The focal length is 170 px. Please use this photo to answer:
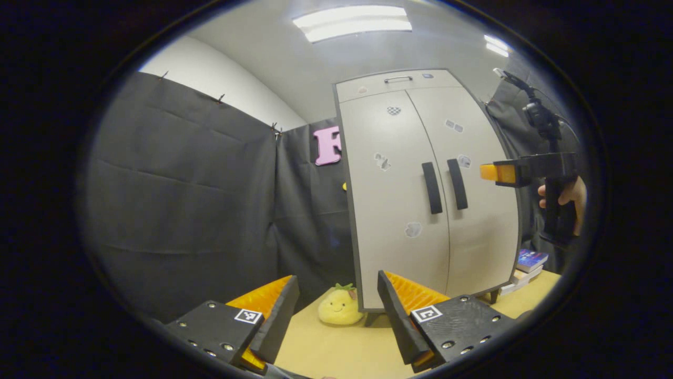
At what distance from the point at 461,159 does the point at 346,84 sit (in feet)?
1.82

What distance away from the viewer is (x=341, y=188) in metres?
1.08

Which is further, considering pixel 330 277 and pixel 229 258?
pixel 330 277

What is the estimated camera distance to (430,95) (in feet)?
1.42

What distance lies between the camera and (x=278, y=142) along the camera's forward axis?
4.202ft

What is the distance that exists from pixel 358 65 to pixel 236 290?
273.8cm

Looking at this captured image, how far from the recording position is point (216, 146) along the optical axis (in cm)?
76.8

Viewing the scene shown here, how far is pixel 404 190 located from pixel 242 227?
2.799 ft

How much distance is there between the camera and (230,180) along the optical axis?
0.83 meters

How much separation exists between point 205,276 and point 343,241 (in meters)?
0.85

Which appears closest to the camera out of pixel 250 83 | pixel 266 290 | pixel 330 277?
pixel 266 290

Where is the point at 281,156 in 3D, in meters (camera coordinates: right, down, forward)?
(-0.413, -0.314, 1.211)

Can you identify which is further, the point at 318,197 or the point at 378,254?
the point at 318,197

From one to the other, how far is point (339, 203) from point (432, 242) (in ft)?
2.40

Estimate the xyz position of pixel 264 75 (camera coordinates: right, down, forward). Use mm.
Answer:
(-967, -1803, 1594)

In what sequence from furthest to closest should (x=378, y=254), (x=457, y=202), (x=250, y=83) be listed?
(x=250, y=83) → (x=378, y=254) → (x=457, y=202)

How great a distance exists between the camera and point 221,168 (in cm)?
78.6

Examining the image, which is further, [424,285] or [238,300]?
[424,285]

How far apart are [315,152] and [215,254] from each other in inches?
39.61

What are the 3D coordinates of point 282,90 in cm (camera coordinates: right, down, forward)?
(-79.9, -174.6, 201.3)

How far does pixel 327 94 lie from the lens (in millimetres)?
2211

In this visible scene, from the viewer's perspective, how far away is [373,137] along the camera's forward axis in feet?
1.59

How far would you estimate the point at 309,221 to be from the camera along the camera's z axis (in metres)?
1.09
